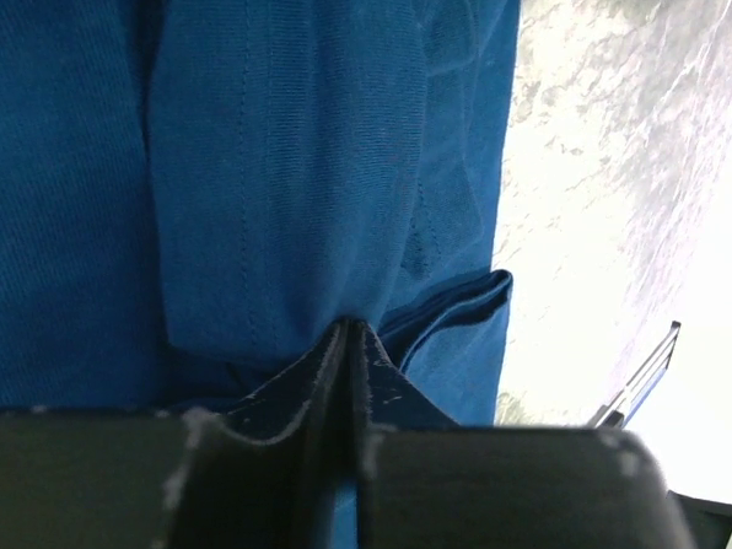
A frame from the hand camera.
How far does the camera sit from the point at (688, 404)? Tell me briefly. From the viewpoint of this photo, the point at (688, 404) is 0.651 m away.
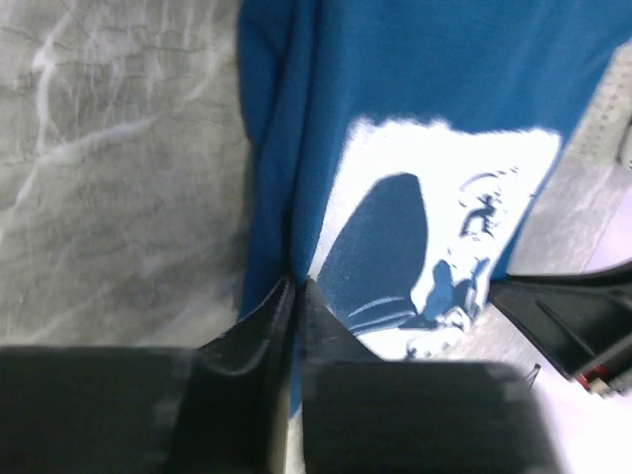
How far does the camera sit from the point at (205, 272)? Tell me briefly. From the viewpoint of this photo, the point at (205, 272) is 0.144 m away.
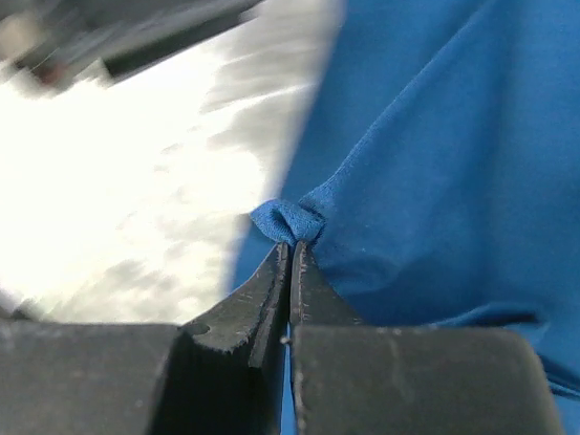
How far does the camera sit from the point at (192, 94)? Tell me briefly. From the viewpoint of this photo, the point at (192, 94) is 0.294 m away.
